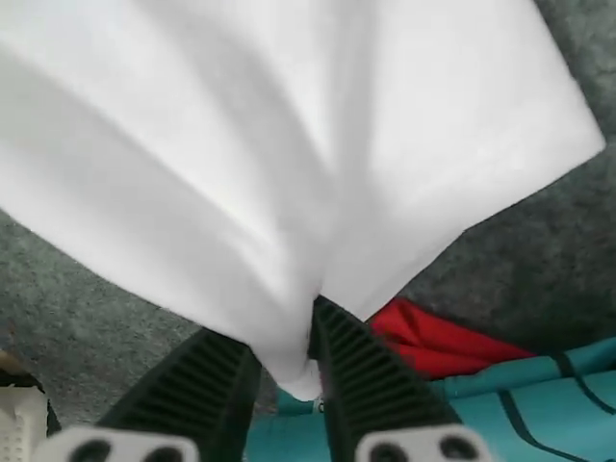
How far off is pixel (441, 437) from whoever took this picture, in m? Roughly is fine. 0.08
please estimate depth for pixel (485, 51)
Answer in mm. 119
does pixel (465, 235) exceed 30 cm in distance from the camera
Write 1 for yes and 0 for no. 0
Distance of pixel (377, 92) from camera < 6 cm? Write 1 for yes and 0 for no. 0
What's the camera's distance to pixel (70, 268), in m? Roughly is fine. 0.19
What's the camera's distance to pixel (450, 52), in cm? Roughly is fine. 12
